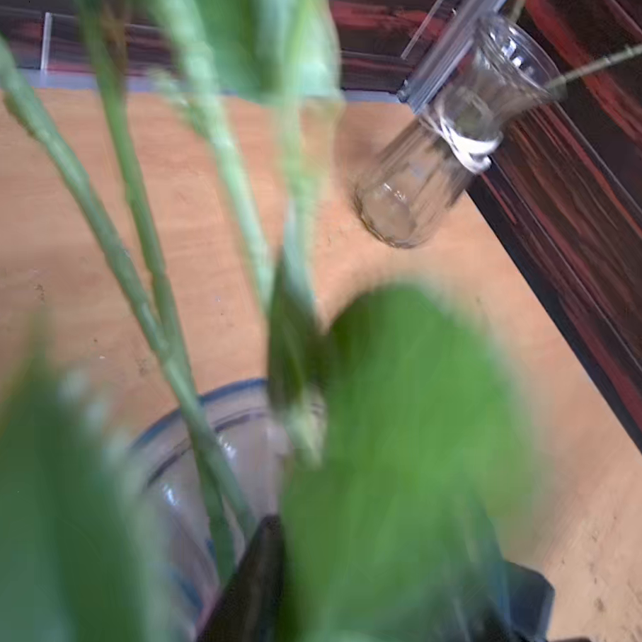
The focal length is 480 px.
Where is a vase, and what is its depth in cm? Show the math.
Location: (415, 180)
Edge pixels: (420, 111), (488, 164)
Apparent size = √((488 - 420)² + (164 - 111)²) = 86 px
Actual size ≈ 7.9 cm
Distance from the camera = focal length × actual size / apparent size = 480 × 7.9 / 86 = 44.1 cm
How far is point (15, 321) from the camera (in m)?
0.294
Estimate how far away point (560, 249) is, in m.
0.642
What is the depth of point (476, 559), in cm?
7.9
